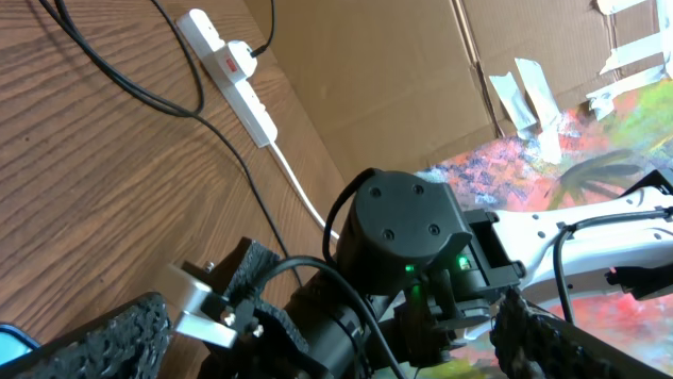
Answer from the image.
**Question:** Depth to the point at (x=569, y=136), please. I need it in inches. Round it. Reply in plain English.
**Answer:** The distance between the lens and the point at (x=569, y=136) is 38 inches.

**Question:** Say which is nearer to the lens: the point at (x=296, y=211) or the point at (x=181, y=44). Reply in plain English.
**Answer:** The point at (x=296, y=211) and the point at (x=181, y=44) differ in depth, and the closer of them is the point at (x=181, y=44).

**Question:** The point at (x=530, y=20) — depth, in inches? Round it. Reply in plain English.
**Answer:** From the viewpoint of this photo, the point at (x=530, y=20) is 32 inches away.

**Question:** closer to camera: the point at (x=103, y=136) or the point at (x=641, y=334)? Reply in plain English.
**Answer:** When the point at (x=103, y=136) and the point at (x=641, y=334) are compared by distance to the camera, the closer is the point at (x=103, y=136).

